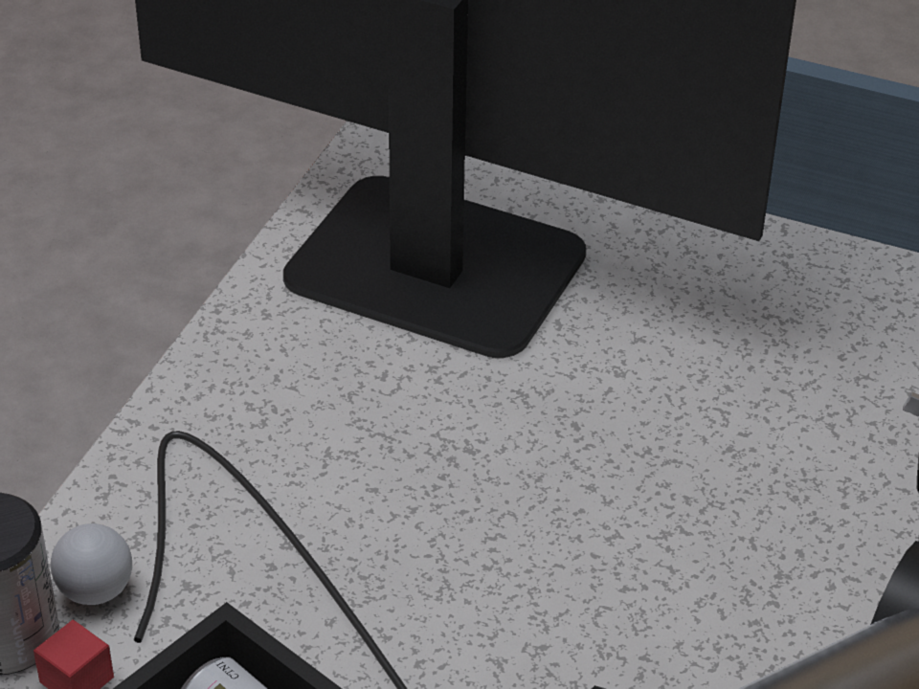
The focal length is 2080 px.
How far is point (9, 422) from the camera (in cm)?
284.0
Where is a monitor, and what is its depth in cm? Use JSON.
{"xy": [505, 101], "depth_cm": 159.9}
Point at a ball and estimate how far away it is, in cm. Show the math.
Location: (91, 564)
Edge pixels: (90, 523), (90, 604)
Apparent size = 604 - 523 = 81 px
Real size ≈ 5.5 cm
Depth = focal length · real size / apparent size = 2080 · 5.5 / 81 = 141.2 cm
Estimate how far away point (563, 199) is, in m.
1.82
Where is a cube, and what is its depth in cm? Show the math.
Location: (74, 659)
Edge pixels: (36, 661), (109, 650)
Apparent size = √((109 - 36)² + (661 - 650)²) = 74 px
Real size ≈ 4.9 cm
Depth = focal length · real size / apparent size = 2080 · 4.9 / 74 = 137.7 cm
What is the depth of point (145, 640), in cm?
144.2
